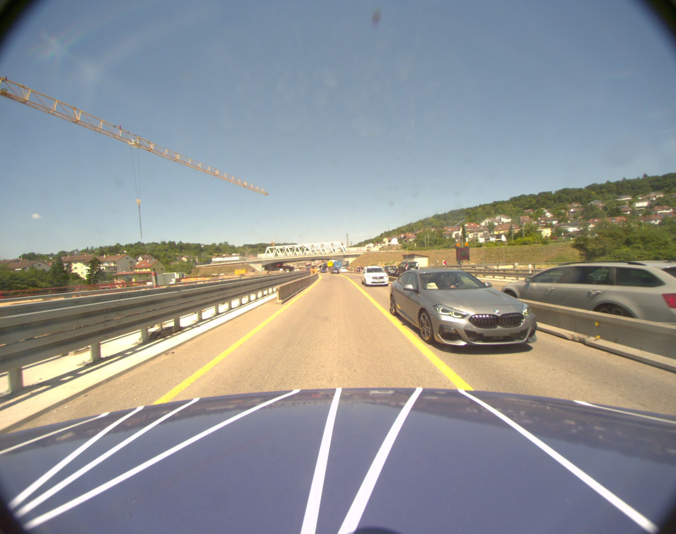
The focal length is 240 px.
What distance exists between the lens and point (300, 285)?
15.9m

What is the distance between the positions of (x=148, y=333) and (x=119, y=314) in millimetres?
772

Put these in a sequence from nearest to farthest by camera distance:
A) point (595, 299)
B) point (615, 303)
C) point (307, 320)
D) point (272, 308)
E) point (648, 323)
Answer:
point (648, 323) → point (615, 303) → point (595, 299) → point (307, 320) → point (272, 308)

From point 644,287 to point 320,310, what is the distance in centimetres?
801

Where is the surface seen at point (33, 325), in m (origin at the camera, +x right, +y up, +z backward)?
(-4.04, -0.74, -3.14)

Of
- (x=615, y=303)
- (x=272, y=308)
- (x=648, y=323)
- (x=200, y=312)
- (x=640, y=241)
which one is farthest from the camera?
(x=640, y=241)

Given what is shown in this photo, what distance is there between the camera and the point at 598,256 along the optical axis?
79.5m

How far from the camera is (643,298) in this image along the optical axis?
13.5 feet

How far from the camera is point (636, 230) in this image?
7799 cm

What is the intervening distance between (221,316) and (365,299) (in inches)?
251

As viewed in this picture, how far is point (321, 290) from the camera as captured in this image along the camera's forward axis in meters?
16.8

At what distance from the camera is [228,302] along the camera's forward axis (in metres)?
8.42

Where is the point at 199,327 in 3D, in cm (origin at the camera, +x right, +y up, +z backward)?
(-399, -166, -678)

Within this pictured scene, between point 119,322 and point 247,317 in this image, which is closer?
point 119,322

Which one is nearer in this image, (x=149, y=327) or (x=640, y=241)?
(x=149, y=327)

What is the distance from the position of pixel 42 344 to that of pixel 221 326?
3.92 meters

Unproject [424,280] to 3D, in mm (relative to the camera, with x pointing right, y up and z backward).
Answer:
(2373, -297, -6612)

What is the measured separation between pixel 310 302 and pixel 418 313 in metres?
7.09

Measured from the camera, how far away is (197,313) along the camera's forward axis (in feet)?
21.2

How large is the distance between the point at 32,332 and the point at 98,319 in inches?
32.3

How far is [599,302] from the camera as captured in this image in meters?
4.74

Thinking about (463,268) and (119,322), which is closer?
(119,322)

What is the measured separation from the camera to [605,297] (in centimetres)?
463
